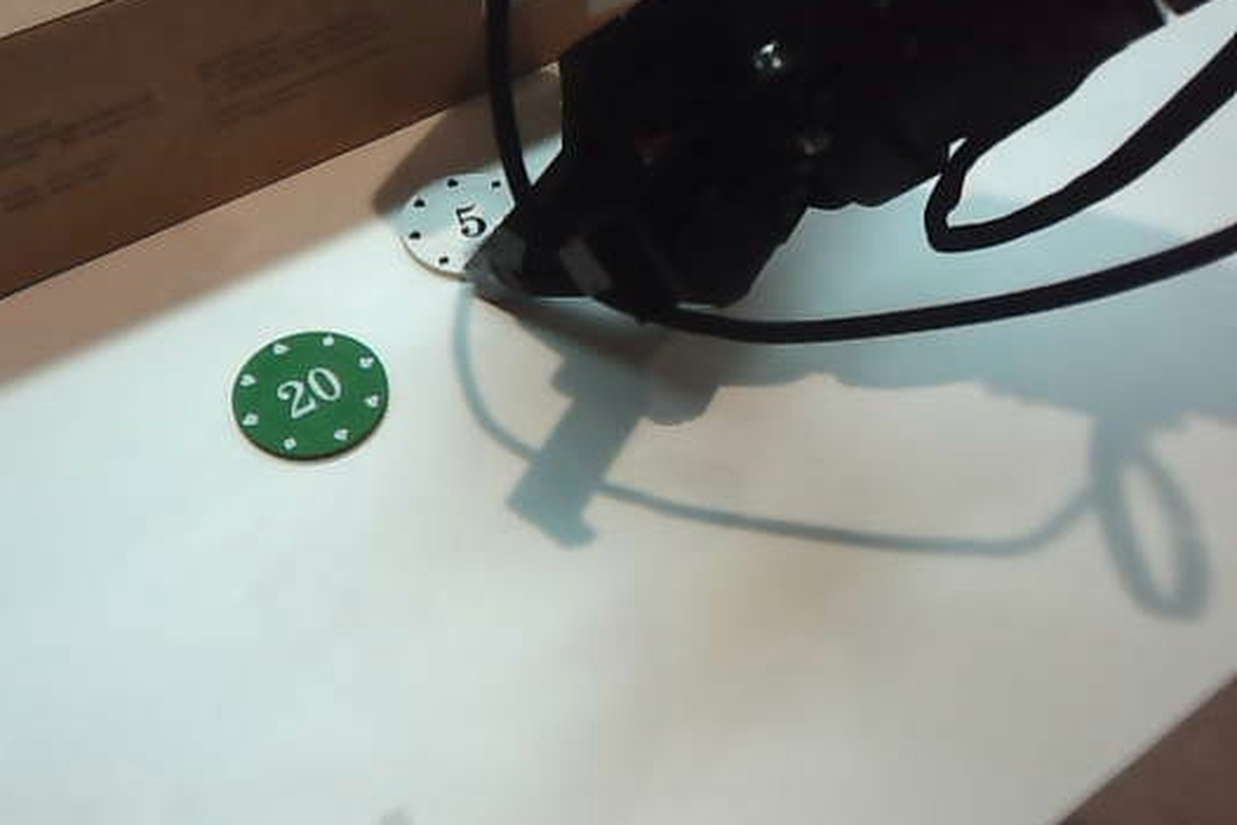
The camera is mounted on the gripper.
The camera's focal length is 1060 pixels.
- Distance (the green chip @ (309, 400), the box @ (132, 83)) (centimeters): 8.7
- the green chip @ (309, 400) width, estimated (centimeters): 3.8
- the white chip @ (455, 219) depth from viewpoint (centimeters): 29.6
